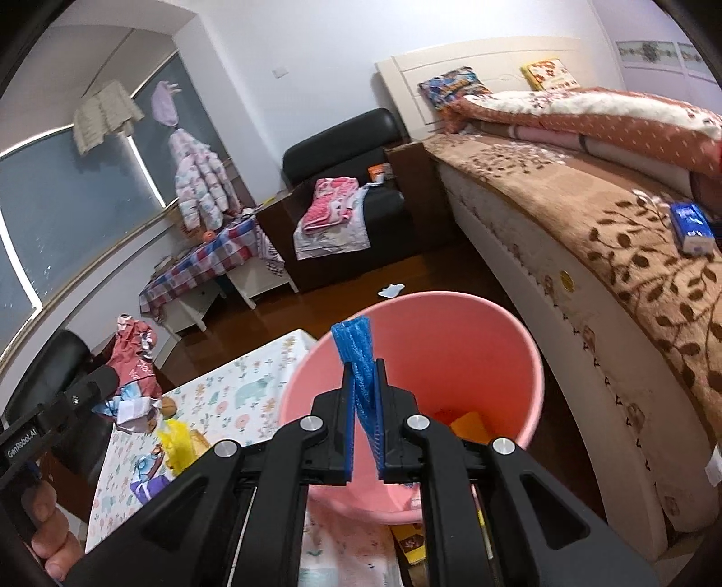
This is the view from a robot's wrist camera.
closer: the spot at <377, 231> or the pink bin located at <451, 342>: The pink bin located at <451, 342>.
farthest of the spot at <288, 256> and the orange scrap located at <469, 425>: The spot at <288, 256>.
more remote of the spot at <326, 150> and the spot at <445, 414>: The spot at <326, 150>.
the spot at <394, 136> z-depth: 152.5 centimetres.
